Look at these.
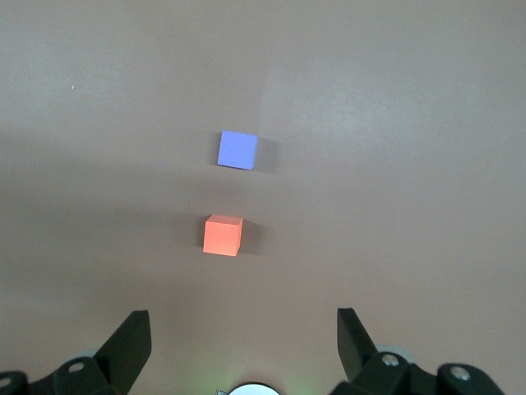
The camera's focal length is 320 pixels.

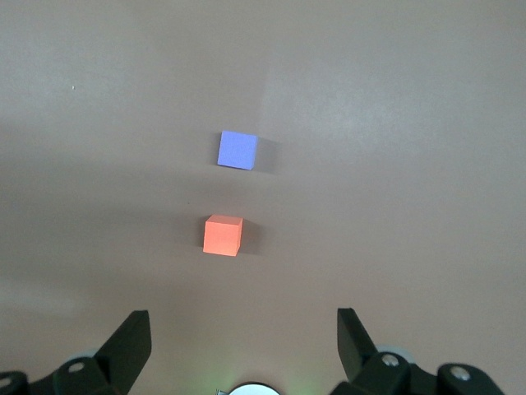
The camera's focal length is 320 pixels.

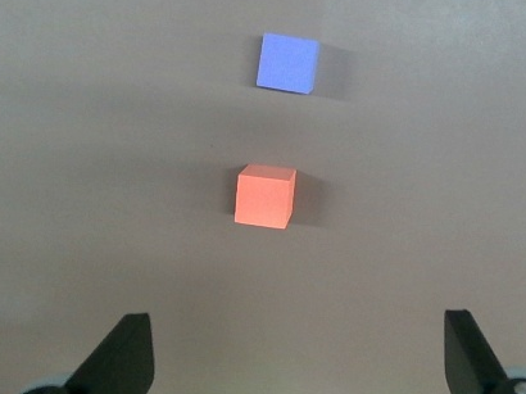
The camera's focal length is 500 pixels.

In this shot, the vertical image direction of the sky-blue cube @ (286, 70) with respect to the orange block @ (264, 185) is up.
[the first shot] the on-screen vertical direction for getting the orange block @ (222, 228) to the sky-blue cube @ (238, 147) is up
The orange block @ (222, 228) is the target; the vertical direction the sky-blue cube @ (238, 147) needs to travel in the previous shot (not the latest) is down.
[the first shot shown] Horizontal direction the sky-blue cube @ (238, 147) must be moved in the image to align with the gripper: right.
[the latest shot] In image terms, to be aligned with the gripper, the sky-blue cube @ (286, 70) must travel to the right.
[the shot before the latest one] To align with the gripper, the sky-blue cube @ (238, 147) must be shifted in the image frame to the right.
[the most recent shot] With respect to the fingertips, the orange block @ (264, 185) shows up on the left side of the frame.
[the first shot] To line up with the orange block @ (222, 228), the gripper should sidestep left.
